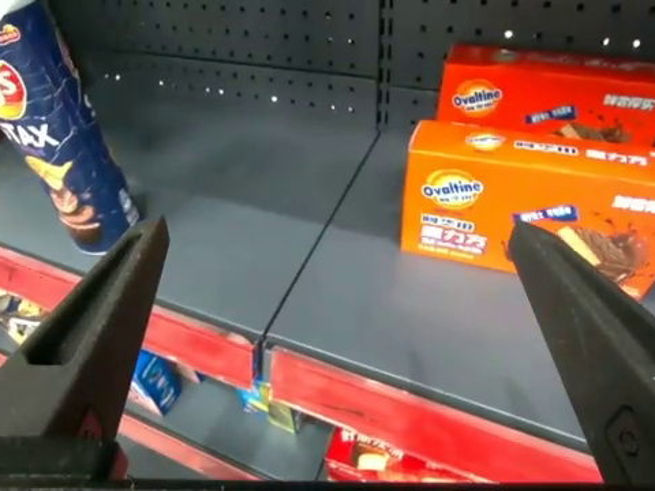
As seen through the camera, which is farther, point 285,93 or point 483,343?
point 285,93

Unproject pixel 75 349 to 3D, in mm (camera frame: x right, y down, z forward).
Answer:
(-46, 19, 81)

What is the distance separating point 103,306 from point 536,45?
42.0 centimetres

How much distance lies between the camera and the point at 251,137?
50.1 centimetres

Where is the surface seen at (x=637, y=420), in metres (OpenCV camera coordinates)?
(0.052, 0.029, 0.077)

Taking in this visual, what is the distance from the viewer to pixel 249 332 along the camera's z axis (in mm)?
328

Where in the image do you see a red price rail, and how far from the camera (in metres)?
(393, 396), 0.293 metres

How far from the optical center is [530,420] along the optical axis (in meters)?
0.274

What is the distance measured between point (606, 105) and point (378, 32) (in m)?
0.206

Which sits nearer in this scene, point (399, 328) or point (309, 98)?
point (399, 328)

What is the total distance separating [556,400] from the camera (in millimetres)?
282

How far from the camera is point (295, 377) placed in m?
0.316

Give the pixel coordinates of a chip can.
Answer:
(47, 138)

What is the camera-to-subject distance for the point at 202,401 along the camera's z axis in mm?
713

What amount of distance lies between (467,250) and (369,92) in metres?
0.216

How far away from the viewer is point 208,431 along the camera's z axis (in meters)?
0.685

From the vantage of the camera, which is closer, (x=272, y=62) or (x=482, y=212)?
(x=482, y=212)

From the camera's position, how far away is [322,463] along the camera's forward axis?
25.30 inches

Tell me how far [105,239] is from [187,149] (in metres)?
0.154
